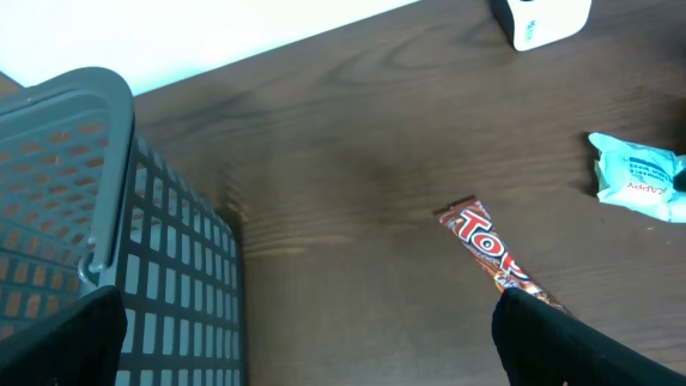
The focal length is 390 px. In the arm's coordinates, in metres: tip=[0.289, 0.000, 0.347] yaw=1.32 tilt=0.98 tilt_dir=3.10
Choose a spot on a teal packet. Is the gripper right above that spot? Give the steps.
Teal packet: pixel (636, 168)
Where the gripper would land: (406, 362)
Offset right in the picture ≈ 0.246 m
Offset up in the picture ≈ 0.169 m
Picture right, in the arm's axes = (cos(yaw), sin(yaw)) = (cos(1.32), sin(1.32)) = (0.248, 0.969)
Picture up, in the arm's axes = (-sin(yaw), cos(yaw)) = (-0.969, 0.248)
Move = offset right × picture right + offset up × picture up = 0.246 × (0.248, 0.969) + 0.169 × (-0.969, 0.248) = (-0.103, 0.280) m
New position = tip + move = (0.289, 0.000) + (-0.103, 0.280) = (0.186, 0.280) m
Length of the move = √((-0.103)² + 0.280²) = 0.298 m
Lined up (within 0.02 m)? 0.298 ≥ 0.02, so no
